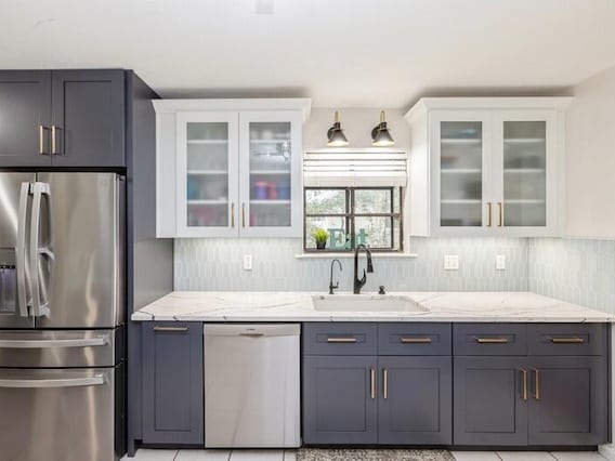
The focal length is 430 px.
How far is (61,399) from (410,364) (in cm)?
205

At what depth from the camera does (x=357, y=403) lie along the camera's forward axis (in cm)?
261

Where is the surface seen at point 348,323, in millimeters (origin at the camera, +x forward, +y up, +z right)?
(2607, -565, 246)

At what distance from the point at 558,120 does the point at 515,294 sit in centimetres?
129

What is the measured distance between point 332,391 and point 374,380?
0.26 m

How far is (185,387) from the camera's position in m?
2.59

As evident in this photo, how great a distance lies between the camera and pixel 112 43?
221 centimetres

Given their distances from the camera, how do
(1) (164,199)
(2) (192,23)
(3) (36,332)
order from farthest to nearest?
(1) (164,199) > (3) (36,332) > (2) (192,23)

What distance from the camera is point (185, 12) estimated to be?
1.89 meters

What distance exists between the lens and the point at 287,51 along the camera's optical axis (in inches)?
91.3

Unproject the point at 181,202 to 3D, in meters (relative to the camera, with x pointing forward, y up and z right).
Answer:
(2.94, 0.19, -0.88)

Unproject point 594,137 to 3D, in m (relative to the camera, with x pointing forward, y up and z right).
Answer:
(2.73, 0.58, 1.80)

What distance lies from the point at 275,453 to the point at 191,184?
1.84 meters

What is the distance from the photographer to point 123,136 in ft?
8.35

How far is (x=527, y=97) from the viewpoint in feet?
9.68

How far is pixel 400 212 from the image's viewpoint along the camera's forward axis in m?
3.51

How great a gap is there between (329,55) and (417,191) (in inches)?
51.2

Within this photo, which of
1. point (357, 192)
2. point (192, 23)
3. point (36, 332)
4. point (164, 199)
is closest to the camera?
point (192, 23)

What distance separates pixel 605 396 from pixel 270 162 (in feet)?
8.36

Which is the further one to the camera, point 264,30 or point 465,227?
point 465,227

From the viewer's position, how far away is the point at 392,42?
2233 mm

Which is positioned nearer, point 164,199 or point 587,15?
point 587,15
